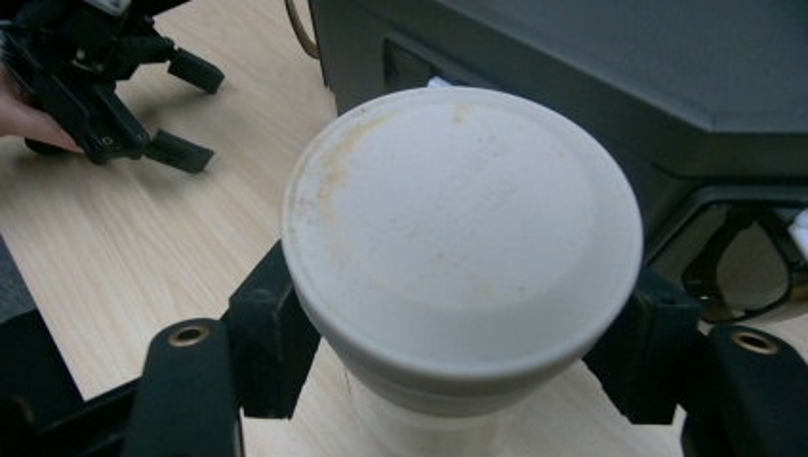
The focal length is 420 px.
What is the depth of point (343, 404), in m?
0.218
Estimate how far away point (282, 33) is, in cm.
42.0
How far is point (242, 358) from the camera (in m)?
0.073
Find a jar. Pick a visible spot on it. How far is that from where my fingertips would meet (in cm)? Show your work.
Where the fingertips would meet: pixel (436, 252), depth ≈ 11.2 cm
Jar: pixel (462, 237), depth ≈ 6.7 cm
Forward = object depth − fingertip depth = 6.7 − 11.2 = -4.5 cm
Right of the fingertips ≈ 0.1 cm
Down from the fingertips ≈ -0.5 cm
Distance = √(forward² + right² + down²) = √((-4.5)² + 0.1² + (-0.5)²) = 4.5 cm
